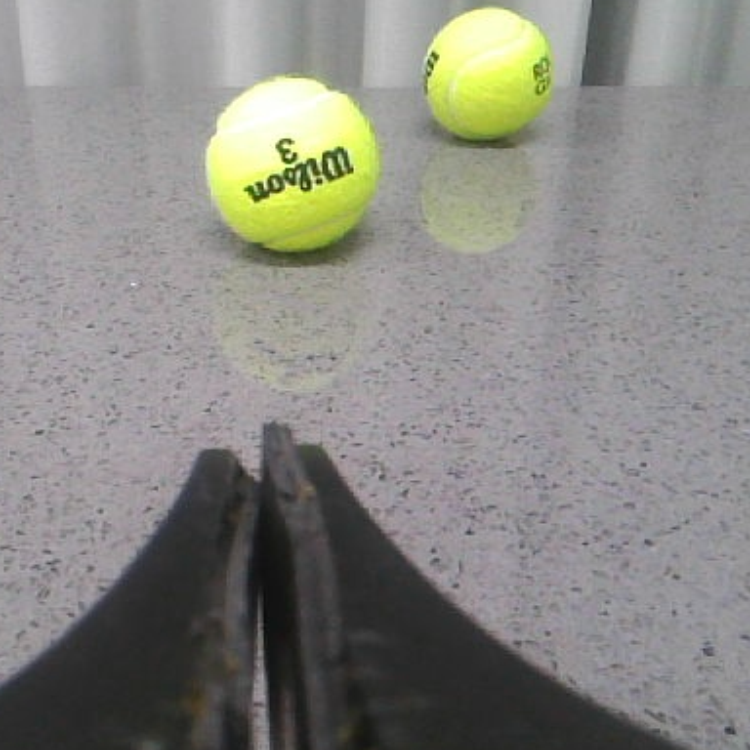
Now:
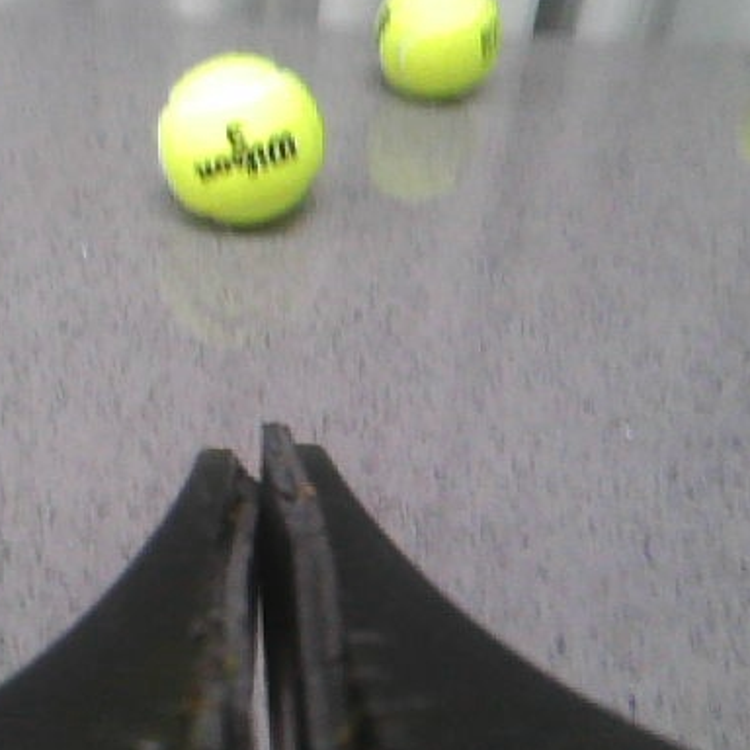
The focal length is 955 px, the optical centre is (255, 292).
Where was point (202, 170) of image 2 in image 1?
[253, 192]
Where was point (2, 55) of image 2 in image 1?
[50, 128]
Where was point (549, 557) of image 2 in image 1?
[677, 556]
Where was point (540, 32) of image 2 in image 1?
[588, 86]
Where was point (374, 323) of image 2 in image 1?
[447, 336]
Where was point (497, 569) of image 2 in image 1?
[617, 569]
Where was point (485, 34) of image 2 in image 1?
[536, 66]
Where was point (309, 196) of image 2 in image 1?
[367, 224]
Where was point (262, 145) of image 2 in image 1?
[315, 161]
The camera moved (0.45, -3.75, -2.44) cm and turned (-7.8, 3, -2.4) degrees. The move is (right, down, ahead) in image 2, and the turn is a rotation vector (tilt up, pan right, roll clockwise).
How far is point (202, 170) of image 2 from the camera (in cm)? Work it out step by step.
Match in image 1: (253, 192)
Lens distortion: small
Without the rotation = (253, 192) rotated by (7.8, -3, 2.4) degrees = (209, 57)
Shift in y = 57 - 170 = -113 px
Pixels from centre = 57 - 292 = -235 px
Depth = (focal length * move down - pixels from centre * move ahead) / shift = (955 * (-3.75) - (-235) * (-2.44)) / (-113) = (-3581.25 - 573.4) / (-113) = -4154.65 / (-113) = 36.8 cm
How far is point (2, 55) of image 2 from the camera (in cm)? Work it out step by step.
Match in image 1: (50, 128)
Lens distortion: small
Without the rotation = (50, 128) rotated by (7.8, -3, 2.4) degrees = (-1, -23)
Shift in y = -23 - 55 = -78 px
Pixels from centre = -23 - 292 = -315 px
Depth = (focal length * move down - pixels from centre * move ahead) / shift = (955 * (-3.75) - (-315) * (-2.44)) / (-78) = (-3581.25 - 768.6) / (-78) = -4349.85 / (-78) = 55.8 cm
